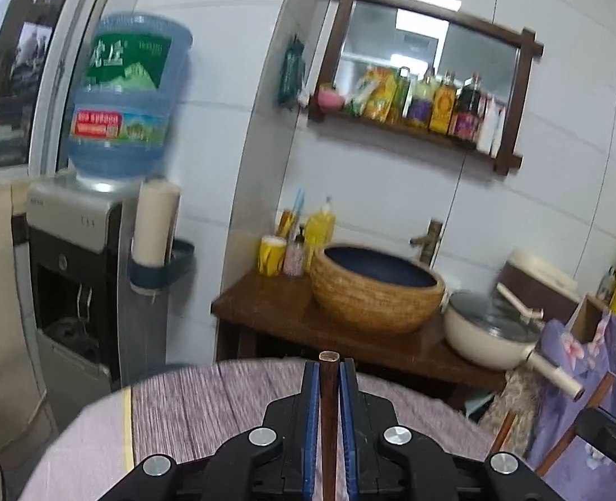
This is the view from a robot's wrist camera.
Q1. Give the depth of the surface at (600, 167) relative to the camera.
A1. That's 36.6 in.

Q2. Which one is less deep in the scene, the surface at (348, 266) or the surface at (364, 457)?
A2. The surface at (364, 457) is in front.

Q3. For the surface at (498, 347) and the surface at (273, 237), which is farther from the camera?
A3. I'd go with the surface at (273, 237).

